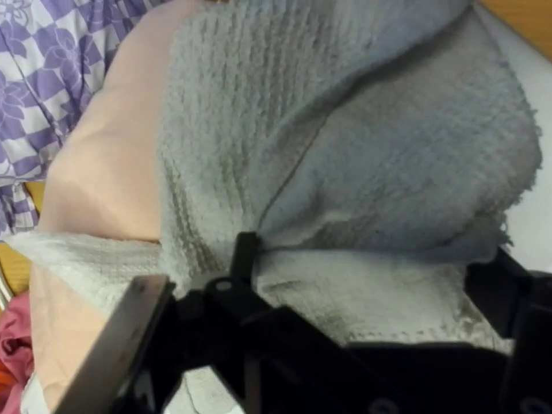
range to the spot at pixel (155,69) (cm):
19
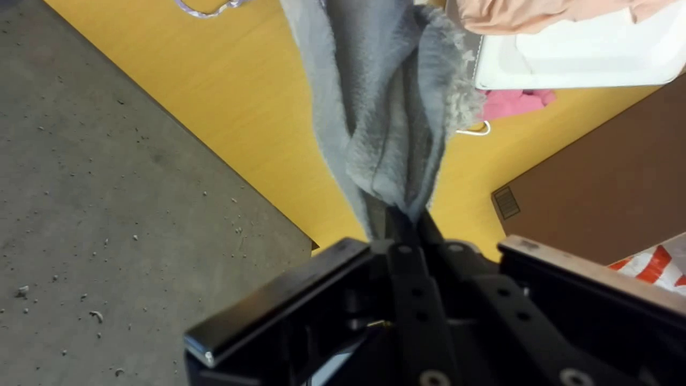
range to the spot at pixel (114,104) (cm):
63
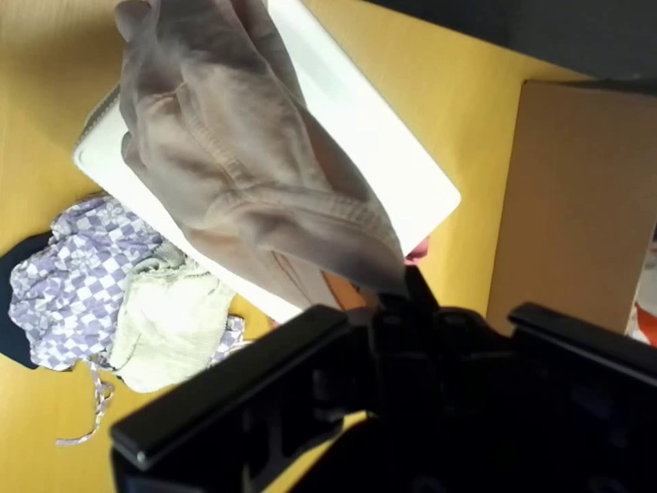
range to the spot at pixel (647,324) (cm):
68
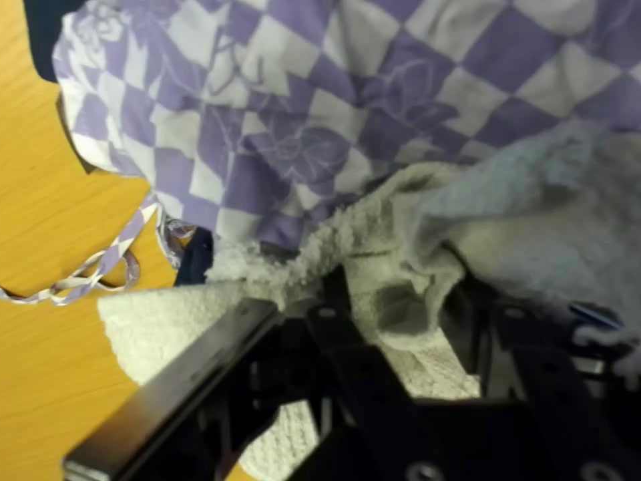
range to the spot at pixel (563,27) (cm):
10
